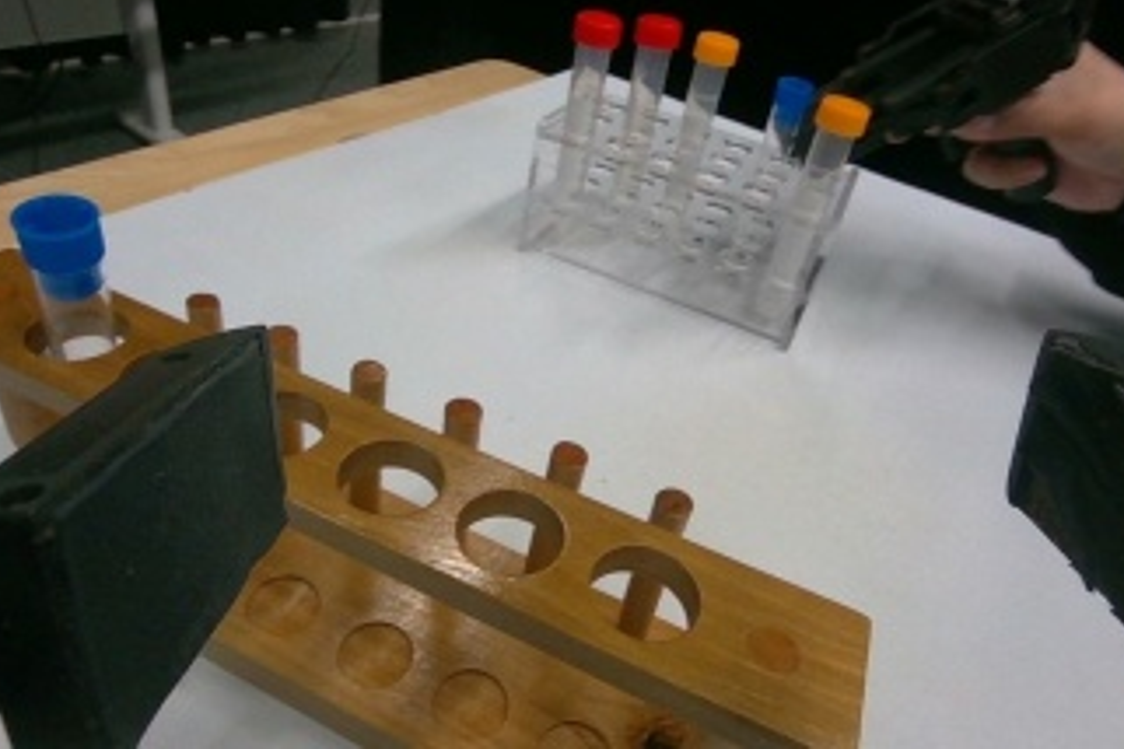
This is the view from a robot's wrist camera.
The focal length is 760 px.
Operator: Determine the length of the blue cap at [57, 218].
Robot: 22 mm or so.
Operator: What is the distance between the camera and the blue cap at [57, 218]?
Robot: About 165 mm from the camera.
